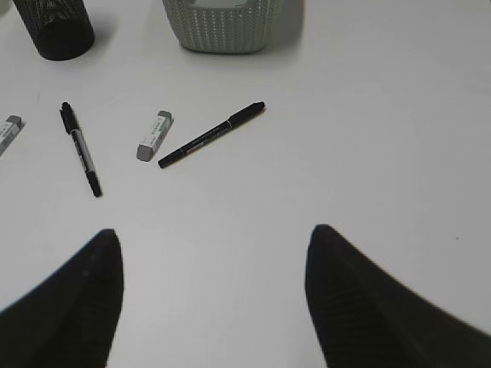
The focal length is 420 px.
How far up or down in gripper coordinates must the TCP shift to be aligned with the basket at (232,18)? The up/down offset of the basket at (232,18) from the tool axis, in gripper coordinates, is 3.6 cm up.
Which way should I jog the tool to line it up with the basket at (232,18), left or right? Relative to the gripper, the basket at (232,18) is on the right.
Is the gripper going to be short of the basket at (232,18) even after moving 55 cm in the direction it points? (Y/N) N.
